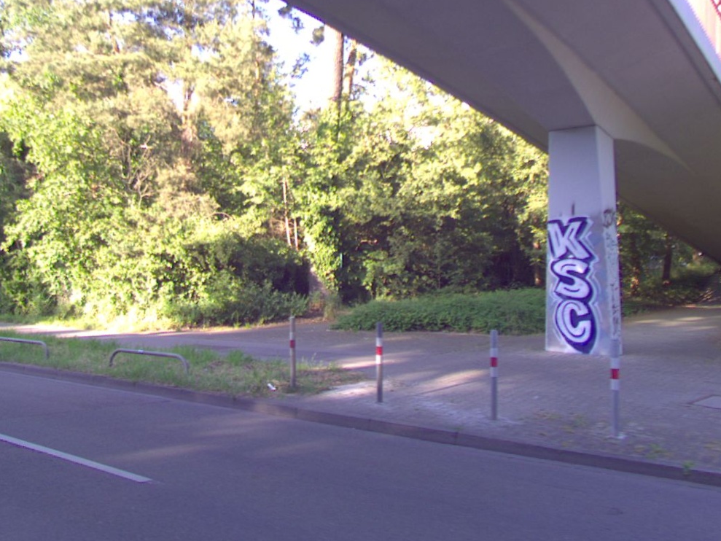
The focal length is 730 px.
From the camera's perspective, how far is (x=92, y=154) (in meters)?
20.5

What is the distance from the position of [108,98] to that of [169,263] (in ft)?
16.4

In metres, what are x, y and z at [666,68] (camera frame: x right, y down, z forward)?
(4.78, -3.12, 12.26)

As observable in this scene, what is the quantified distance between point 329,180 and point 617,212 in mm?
9478

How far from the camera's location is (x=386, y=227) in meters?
22.9

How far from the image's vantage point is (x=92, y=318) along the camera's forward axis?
19938mm

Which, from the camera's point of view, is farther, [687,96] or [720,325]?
[720,325]

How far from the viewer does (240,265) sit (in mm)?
19788

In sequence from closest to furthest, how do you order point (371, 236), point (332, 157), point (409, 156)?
point (332, 157)
point (409, 156)
point (371, 236)

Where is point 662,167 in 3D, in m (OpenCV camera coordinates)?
(6.82, -2.31, 17.80)

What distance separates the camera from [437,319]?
57.7 ft

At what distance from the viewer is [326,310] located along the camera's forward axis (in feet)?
68.7

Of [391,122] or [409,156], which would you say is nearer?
[391,122]

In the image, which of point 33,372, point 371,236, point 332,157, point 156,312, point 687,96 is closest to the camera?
point 33,372

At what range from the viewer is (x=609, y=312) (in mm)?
13114

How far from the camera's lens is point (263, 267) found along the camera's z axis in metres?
20.7

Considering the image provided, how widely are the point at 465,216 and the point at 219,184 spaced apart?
8791 mm

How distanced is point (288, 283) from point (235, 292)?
2922 mm

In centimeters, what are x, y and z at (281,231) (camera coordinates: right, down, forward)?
(-264, -126, 2399)

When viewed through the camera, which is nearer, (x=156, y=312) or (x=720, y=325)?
(x=156, y=312)

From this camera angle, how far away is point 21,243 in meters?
21.5

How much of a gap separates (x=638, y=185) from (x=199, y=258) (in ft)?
37.8

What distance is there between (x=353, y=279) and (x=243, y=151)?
16.6ft
